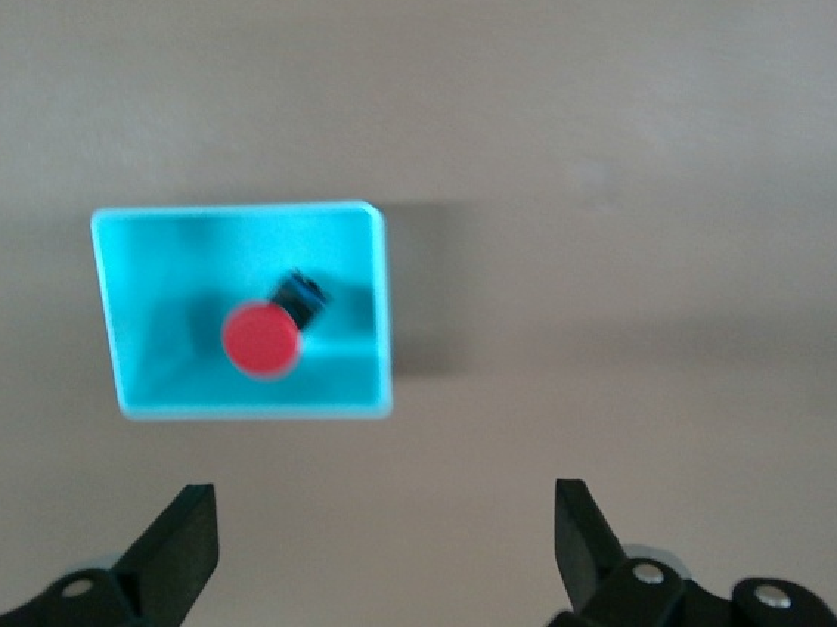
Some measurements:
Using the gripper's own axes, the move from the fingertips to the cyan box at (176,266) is 13.9 cm to the left, 5.4 cm up and 18.3 cm forward.
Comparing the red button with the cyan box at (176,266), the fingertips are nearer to the red button.
